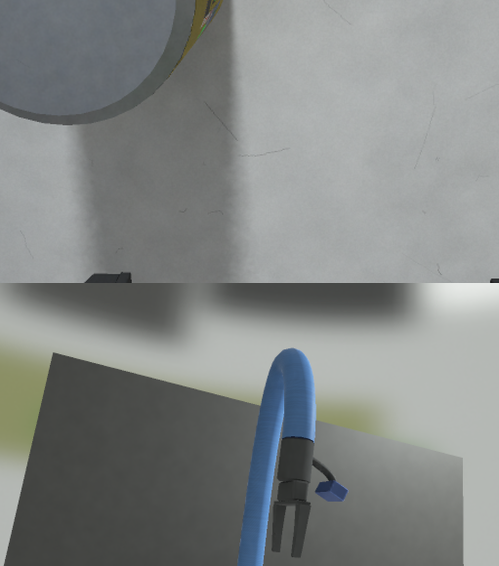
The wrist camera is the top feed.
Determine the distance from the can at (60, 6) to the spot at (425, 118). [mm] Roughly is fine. 176 millimetres
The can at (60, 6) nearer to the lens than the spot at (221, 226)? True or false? true
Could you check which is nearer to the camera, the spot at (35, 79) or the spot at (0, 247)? the spot at (35, 79)
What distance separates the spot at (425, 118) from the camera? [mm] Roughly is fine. 255 millimetres
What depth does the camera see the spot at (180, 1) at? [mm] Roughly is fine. 136 millimetres
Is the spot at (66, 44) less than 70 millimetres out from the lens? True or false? false
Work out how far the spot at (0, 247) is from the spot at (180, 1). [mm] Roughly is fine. 213 millimetres
